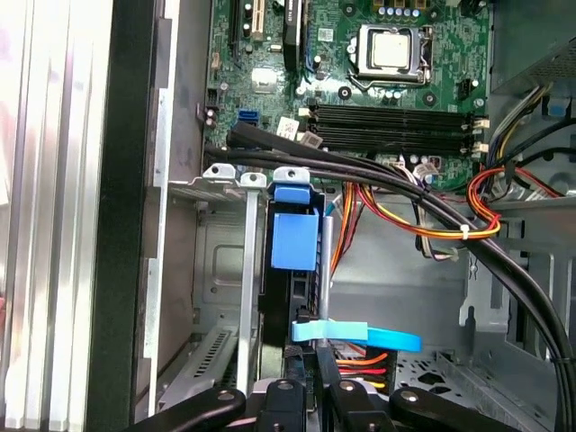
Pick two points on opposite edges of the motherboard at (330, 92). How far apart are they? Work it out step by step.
Real size: about 24.3 cm
Edges: (207, 90), (484, 95)
Size in the image = sqrt((484 - 207)^2 + (95 - 90)^2) = 277 px
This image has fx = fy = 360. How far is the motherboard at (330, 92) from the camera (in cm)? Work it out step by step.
Distance = focal length * real size / size in the image = 360 * 24.3 / 277 = 31.6 cm
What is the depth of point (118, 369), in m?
0.149
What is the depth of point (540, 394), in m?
0.231
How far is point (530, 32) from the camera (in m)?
0.268
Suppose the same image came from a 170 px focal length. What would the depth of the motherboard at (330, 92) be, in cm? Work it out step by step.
Distance = focal length * real size / size in the image = 170 * 24.3 / 277 = 14.9 cm
